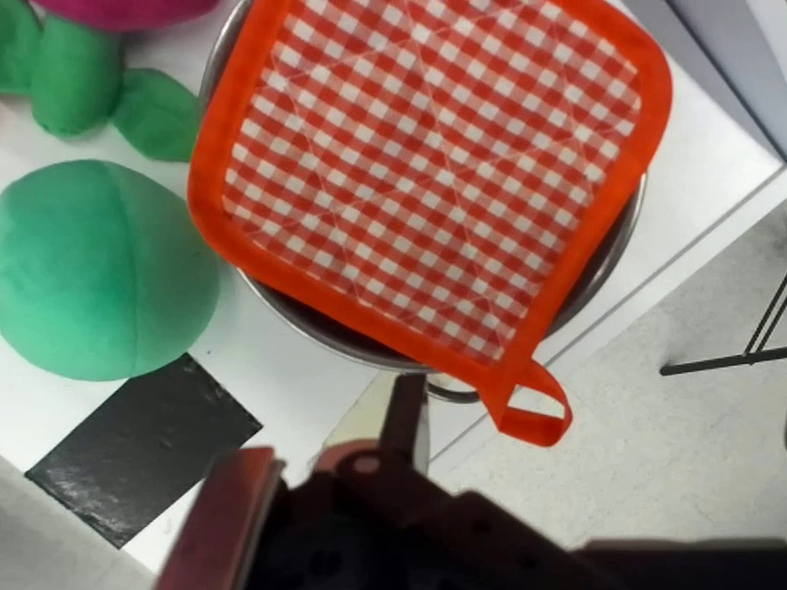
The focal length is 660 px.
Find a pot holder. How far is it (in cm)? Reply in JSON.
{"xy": [447, 172], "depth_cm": 18.4}
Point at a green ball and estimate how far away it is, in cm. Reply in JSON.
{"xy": [99, 272], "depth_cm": 18.6}
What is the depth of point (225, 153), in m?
0.177
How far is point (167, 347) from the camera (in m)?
0.209
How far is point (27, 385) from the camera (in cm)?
25.7
